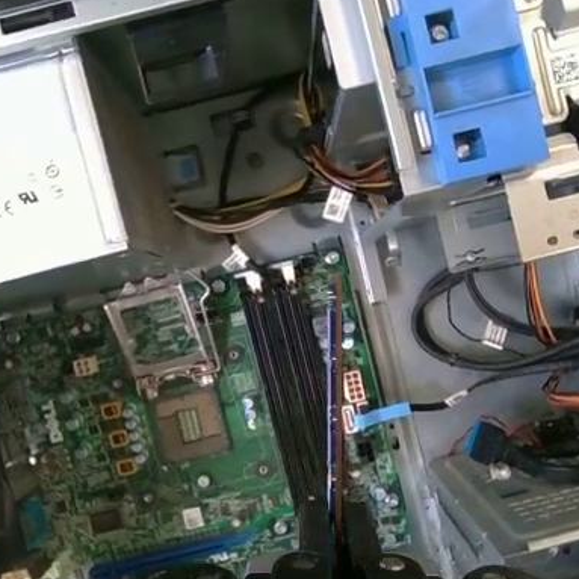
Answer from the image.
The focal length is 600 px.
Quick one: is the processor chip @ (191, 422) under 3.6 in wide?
yes
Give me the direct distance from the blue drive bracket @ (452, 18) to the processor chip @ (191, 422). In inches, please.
10.3 in
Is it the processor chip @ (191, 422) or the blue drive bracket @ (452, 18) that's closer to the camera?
the blue drive bracket
